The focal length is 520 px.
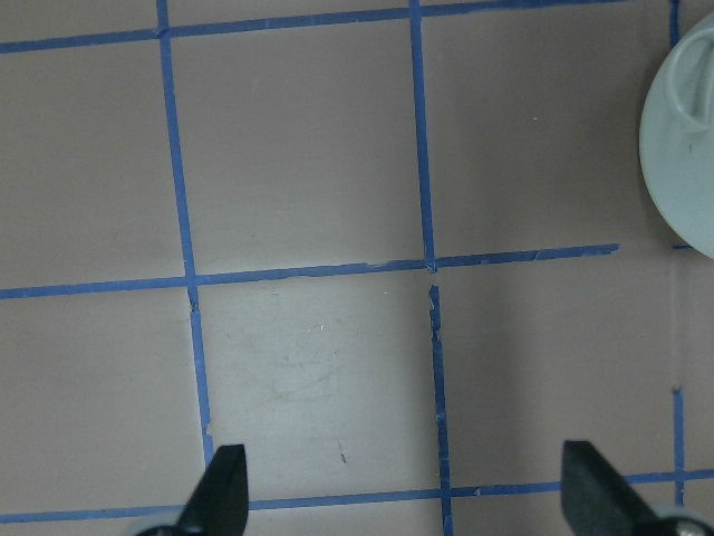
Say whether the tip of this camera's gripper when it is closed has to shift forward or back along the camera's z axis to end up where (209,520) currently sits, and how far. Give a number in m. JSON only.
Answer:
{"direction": "back", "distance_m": 0.048}

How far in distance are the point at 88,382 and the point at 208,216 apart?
8.30 inches

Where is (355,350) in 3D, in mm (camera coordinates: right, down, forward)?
(-5, 80, 519)

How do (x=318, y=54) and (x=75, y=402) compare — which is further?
(x=75, y=402)

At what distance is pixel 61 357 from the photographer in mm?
523

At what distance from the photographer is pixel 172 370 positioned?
523 millimetres

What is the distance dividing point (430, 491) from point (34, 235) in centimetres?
47.5

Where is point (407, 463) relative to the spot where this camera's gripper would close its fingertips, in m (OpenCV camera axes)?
(0.036, 0.141, 0.370)

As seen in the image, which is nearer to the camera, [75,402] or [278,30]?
[278,30]

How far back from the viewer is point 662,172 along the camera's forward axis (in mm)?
456

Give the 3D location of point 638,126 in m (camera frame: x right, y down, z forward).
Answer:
(0.266, -0.137, 0.494)

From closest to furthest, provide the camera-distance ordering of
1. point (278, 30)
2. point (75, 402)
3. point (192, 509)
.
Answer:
point (192, 509), point (278, 30), point (75, 402)

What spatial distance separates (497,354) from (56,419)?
0.454 meters

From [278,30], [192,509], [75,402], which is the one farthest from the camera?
[75,402]

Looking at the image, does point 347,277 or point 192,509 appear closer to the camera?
point 192,509

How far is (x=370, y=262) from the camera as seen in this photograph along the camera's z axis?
51.0 cm

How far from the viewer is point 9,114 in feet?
1.638

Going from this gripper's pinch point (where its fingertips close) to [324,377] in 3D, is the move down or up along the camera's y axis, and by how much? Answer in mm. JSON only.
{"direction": "down", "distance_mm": 51}

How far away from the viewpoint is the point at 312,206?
0.505 metres

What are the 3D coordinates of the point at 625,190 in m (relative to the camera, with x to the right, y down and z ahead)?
(0.257, -0.077, 0.500)

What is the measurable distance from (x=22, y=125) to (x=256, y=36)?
0.797 ft

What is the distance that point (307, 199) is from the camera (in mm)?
505

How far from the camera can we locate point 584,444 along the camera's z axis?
0.141m

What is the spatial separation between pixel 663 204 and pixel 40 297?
1.977ft

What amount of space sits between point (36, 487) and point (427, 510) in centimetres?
40.9

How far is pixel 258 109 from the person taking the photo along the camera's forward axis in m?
0.497

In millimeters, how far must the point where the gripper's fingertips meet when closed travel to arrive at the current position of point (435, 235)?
364
